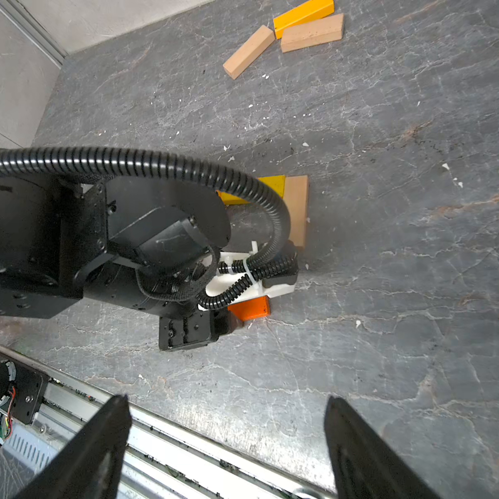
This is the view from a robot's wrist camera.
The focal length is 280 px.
Query: What depth does the camera see the orange block at <260, 310> at in centimeters?
Result: It's about 32.9 cm away.
Query: Which way should the end effector shift to line up with the orange block at <260, 310>, left or right?
Result: Right, that's it.
